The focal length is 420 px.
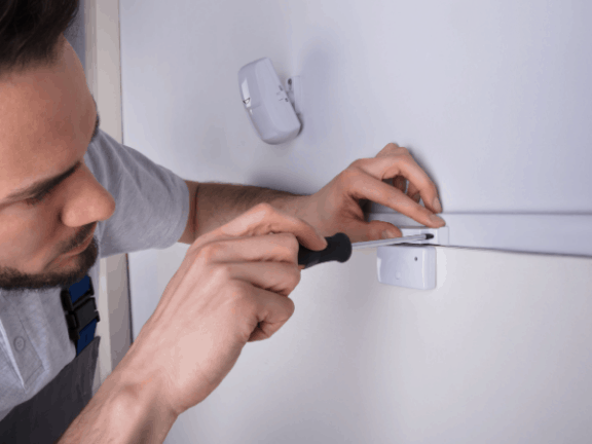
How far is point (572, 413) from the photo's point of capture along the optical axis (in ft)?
1.21

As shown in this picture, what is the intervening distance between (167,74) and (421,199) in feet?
2.30

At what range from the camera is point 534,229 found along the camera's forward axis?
39cm

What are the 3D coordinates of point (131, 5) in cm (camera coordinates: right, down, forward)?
(-41, -54, 104)

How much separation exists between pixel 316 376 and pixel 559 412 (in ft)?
1.10

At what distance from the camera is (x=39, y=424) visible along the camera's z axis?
729mm

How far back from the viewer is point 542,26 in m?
0.37

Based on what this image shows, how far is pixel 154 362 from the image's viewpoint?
15.7 inches

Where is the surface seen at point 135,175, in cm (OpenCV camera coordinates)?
(-30, -9, 77)

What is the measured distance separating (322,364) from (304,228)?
0.31 metres

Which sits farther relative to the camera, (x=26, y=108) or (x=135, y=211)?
(x=135, y=211)

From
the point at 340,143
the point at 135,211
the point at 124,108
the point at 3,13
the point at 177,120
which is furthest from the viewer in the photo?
the point at 124,108

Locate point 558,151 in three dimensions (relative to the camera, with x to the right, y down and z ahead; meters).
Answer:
(0.24, -0.06, 0.37)

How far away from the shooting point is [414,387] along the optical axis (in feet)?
1.63

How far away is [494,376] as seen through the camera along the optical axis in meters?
0.42

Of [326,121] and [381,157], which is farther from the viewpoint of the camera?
[326,121]

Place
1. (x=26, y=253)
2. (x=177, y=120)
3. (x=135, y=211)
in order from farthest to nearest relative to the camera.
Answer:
(x=177, y=120) → (x=135, y=211) → (x=26, y=253)

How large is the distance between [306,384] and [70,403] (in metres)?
0.50

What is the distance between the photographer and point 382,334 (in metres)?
0.53

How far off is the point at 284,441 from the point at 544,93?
0.63 meters

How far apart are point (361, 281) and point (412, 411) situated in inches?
6.7

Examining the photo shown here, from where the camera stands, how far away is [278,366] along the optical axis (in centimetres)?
70
